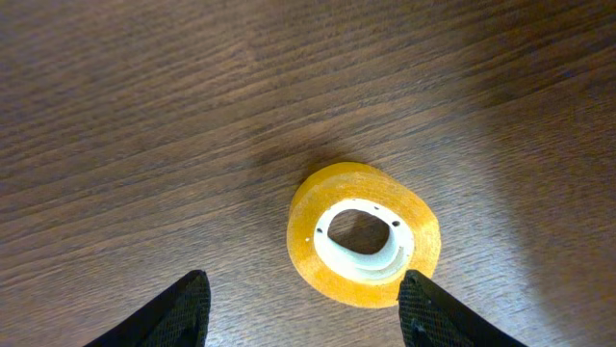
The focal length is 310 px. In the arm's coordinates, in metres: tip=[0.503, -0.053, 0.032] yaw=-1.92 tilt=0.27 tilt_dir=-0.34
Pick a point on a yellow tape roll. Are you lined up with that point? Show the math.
Yellow tape roll: at (358, 279)
Spot straight below the gripper: (306, 256)
Offset right in the image ≈ 0.020 m
Offset up in the image ≈ -0.010 m
Image right, in the arm's axes = (cos(yaw), sin(yaw)) = (cos(-1.92), sin(-1.92)) = (-0.342, -0.940)
Image up, in the arm's axes = (-sin(yaw), cos(yaw)) = (0.940, -0.342)
Move = offset right × image right + offset up × image up = 0.020 × (-0.342, -0.940) + (-0.010) × (0.940, -0.342) = (-0.016, -0.015) m
Goal = tip + move = (0.503, -0.053) + (-0.016, -0.015) = (0.487, -0.068) m
Length of the move = √((-0.016)² + (-0.015)²) = 0.022 m
Lined up (within 0.02 m)? 0.022 ≥ 0.02, so no
